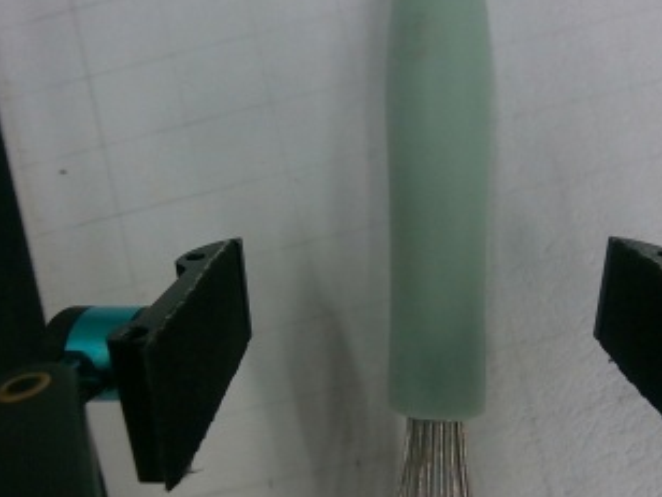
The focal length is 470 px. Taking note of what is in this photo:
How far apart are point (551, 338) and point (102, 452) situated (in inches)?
4.77

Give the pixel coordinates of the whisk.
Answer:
(437, 205)

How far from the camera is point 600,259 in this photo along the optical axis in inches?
4.58

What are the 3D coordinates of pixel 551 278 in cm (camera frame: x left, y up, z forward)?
(-5.8, -0.8, 11.8)

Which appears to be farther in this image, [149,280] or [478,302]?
[149,280]

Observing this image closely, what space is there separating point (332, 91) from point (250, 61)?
0.024m

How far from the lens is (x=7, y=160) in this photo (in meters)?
0.135

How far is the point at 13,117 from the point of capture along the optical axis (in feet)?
0.446

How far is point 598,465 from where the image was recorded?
0.379 feet

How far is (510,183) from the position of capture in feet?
0.392

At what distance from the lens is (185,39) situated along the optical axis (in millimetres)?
131

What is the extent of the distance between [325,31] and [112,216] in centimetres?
7.6

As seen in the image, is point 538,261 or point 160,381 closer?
point 160,381

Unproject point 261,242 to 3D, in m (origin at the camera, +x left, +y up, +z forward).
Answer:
(0.018, 0.002, 0.127)

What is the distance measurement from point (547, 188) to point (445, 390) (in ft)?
0.193

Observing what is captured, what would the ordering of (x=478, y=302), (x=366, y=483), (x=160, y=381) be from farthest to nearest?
(x=366, y=483) → (x=478, y=302) → (x=160, y=381)

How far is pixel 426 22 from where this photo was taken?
0.111 m

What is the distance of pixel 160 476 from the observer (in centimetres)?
6.6
